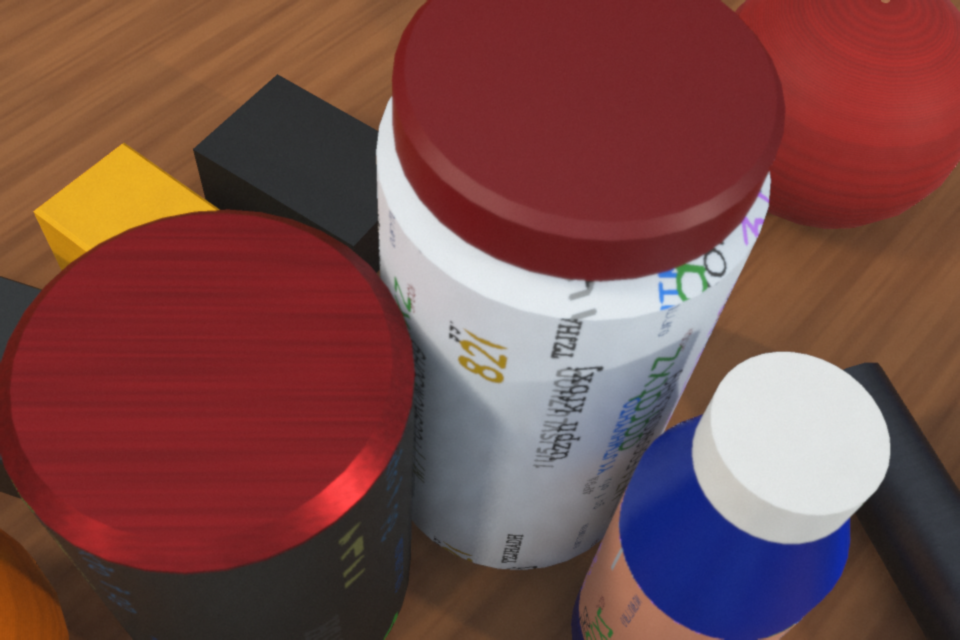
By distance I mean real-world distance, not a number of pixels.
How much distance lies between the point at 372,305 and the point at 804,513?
0.083 m

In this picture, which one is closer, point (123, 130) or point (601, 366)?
point (601, 366)

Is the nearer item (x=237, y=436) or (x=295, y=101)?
(x=237, y=436)

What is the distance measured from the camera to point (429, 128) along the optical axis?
16.5 centimetres

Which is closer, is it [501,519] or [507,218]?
[507,218]

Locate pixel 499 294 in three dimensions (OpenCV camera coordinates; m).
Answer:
(0.003, -0.004, 0.172)

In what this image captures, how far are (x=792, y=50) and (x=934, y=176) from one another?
5.7 centimetres

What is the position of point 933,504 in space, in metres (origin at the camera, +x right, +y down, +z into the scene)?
(0.117, 0.048, 0.272)

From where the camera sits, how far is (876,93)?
29.1 cm

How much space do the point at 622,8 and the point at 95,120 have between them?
0.768ft

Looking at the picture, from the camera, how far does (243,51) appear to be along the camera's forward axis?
378 millimetres

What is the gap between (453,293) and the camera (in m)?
0.178

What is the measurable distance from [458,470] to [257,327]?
2.55 inches

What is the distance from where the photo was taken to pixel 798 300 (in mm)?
336

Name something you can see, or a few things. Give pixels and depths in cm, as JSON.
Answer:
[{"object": "bottle", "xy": [739, 509], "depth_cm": 17.4}, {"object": "block", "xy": [296, 165], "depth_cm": 31.9}]

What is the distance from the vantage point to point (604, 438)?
0.213 m

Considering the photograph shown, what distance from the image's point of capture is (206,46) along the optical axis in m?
0.379

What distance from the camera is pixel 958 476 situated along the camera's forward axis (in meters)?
0.306
